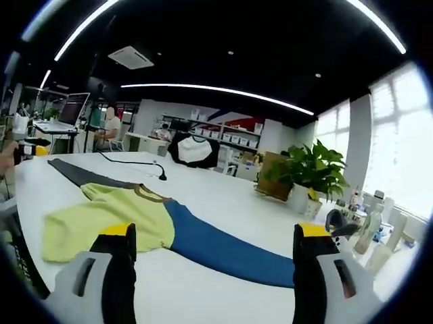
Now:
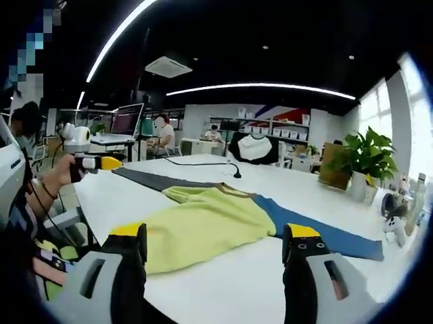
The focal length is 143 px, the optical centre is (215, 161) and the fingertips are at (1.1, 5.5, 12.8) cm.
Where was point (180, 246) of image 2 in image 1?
[71, 242]
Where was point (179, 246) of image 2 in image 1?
[70, 241]
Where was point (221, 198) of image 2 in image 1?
[125, 200]
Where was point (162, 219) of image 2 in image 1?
[64, 213]
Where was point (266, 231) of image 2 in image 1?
[160, 242]
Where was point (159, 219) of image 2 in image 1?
[62, 214]
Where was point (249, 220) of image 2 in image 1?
[147, 227]
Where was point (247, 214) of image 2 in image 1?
[147, 220]
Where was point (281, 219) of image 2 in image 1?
[187, 230]
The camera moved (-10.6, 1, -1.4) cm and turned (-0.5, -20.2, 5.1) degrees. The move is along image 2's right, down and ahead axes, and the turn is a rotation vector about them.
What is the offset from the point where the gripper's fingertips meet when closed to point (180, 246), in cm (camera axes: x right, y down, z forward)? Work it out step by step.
In image 1: (71, 242)
Lens distortion: too large to triangulate
Estimated depth ≈ 18.3 cm
Right of the camera ≈ -5.2 cm
Down from the camera ≈ 12.9 cm
Offset = (right, down, depth) - fingertips = (-5.2, 12.9, 18.3) - (1.1, 5.5, 12.8) = (-6.3, 7.4, 5.5) cm
Between the fingers? no
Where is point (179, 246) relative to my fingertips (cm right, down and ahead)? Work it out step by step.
In image 1: (70, 241)
Lens distortion: too large to triangulate
Estimated depth ≈ 18.4 cm
Right of the camera ≈ -5.4 cm
Down from the camera ≈ 12.8 cm
Offset = (right, down, depth) - fingertips = (-5.4, 12.8, 18.4) - (1.1, 5.5, 12.8) = (-6.5, 7.3, 5.6) cm
Between the fingers? no
